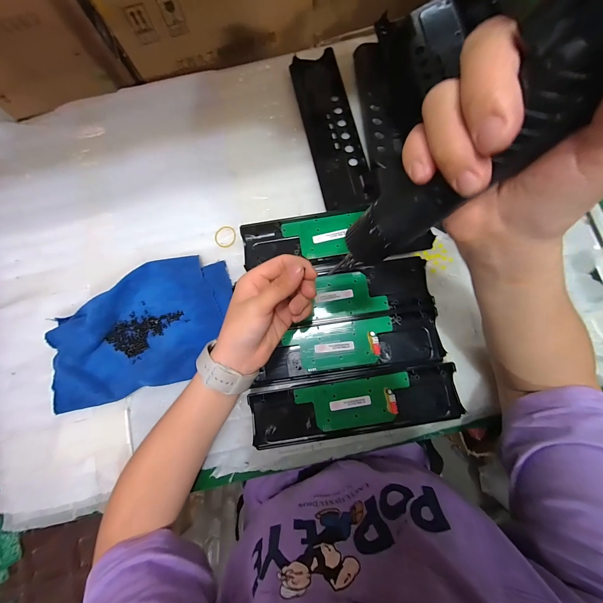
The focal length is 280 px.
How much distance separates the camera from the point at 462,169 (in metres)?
0.119

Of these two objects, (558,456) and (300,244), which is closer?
(558,456)

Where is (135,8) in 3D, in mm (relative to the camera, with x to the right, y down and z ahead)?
(-413, -727, 684)

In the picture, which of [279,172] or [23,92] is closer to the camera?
[279,172]

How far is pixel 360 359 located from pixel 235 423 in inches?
6.89

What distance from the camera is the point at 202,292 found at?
0.364m

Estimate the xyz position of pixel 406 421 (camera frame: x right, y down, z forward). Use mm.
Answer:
(124, 142, 325)

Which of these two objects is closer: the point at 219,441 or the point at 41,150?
the point at 219,441

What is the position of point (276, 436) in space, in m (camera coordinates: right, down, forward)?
(-0.030, 0.163, 0.332)

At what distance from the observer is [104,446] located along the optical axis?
0.341 meters

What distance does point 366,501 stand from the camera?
26.5 centimetres

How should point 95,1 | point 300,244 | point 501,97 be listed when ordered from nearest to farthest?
point 501,97
point 300,244
point 95,1

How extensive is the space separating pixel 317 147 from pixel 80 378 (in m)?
0.442

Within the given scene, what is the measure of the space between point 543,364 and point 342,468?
0.778 feet

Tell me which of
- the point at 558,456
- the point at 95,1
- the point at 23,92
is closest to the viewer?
the point at 558,456

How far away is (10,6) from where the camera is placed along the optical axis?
0.740 meters

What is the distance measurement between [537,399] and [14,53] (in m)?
1.503

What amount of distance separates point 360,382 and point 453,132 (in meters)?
0.275

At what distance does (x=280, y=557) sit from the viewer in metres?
0.230

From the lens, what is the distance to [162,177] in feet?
1.344

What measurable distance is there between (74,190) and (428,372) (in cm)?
56.0

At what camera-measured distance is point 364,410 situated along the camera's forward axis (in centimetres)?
32.9

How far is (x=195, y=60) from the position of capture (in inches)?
33.37
